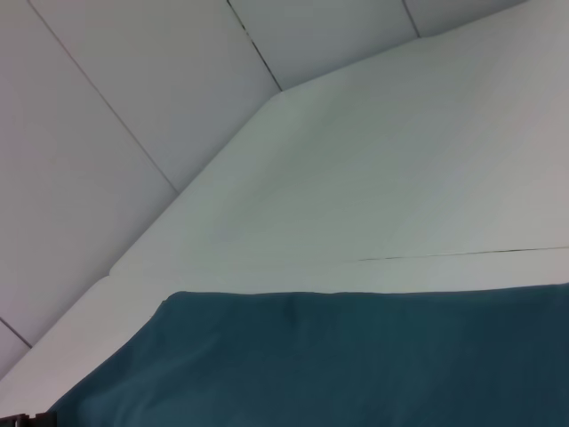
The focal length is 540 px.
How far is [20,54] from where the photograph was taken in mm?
878

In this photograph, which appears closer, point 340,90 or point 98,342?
point 98,342

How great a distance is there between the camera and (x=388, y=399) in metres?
0.383

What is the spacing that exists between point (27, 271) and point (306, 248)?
0.516 m

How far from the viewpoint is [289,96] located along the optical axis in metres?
1.176

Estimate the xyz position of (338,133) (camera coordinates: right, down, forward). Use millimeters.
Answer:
(76, -128, 840)

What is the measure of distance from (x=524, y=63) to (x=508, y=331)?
1.416ft

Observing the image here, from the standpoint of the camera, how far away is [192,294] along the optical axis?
67.7cm

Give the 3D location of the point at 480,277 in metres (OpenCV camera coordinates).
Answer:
(0.151, 0.048, 0.428)

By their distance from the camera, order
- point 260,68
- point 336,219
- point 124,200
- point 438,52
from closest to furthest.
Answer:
point 336,219, point 438,52, point 124,200, point 260,68

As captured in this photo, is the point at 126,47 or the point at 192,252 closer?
the point at 192,252

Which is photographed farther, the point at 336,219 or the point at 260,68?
the point at 260,68

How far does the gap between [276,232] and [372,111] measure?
0.273 meters

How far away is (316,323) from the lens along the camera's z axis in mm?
498

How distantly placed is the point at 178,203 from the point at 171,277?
0.908 ft

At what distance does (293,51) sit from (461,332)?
2.905ft

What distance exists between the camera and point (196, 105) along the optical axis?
110.8 centimetres

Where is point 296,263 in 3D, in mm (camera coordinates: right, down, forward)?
(8, 54, 602)

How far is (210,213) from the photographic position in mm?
885

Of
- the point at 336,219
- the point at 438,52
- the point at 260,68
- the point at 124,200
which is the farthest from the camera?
the point at 260,68

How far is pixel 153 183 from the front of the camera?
1035 millimetres

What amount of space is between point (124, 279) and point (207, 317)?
0.301m

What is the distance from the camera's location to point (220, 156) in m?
1.107
